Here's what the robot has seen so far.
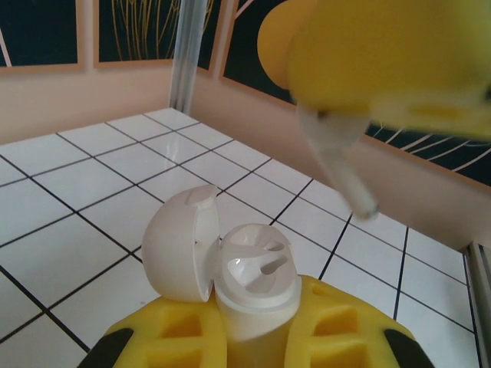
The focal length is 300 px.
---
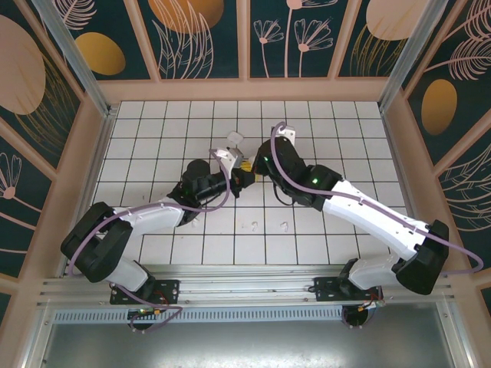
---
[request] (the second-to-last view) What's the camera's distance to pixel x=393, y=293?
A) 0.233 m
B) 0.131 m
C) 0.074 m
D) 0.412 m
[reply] D
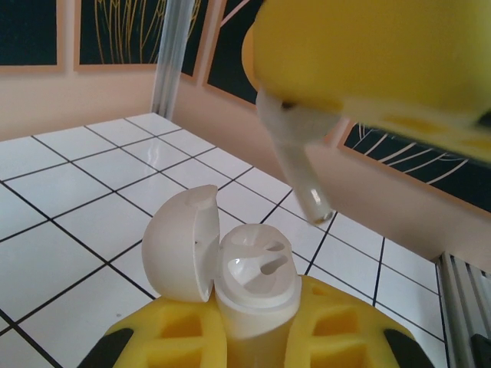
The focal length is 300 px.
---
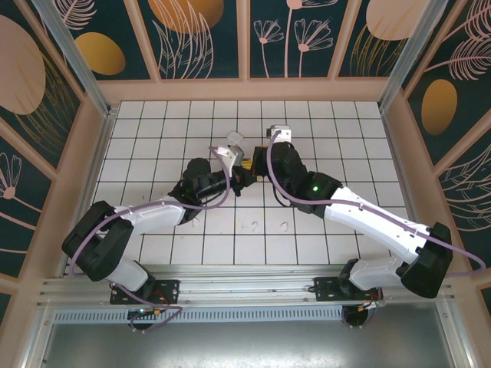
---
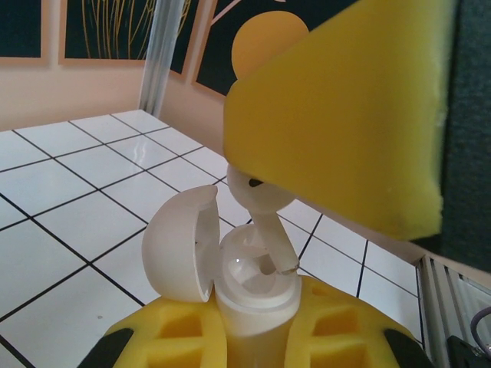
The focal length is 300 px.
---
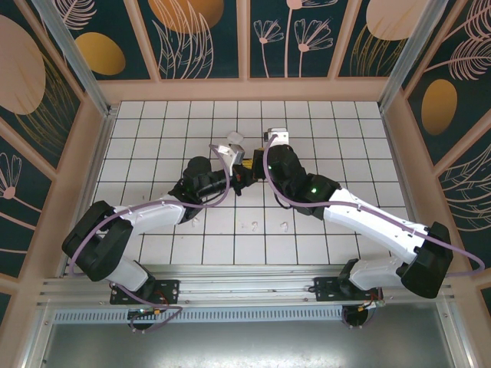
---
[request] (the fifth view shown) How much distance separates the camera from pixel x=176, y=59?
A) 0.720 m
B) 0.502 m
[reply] A
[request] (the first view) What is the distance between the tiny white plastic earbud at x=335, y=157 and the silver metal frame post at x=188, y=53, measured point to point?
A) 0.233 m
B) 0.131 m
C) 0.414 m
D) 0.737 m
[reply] D
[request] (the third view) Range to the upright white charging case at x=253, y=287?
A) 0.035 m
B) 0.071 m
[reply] B
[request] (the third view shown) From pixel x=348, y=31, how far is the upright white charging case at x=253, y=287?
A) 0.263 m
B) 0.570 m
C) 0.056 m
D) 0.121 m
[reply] C
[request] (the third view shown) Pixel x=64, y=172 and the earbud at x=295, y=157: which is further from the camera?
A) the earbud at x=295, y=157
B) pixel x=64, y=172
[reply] B
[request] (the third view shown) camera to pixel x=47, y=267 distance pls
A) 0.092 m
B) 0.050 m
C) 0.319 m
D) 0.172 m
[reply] C
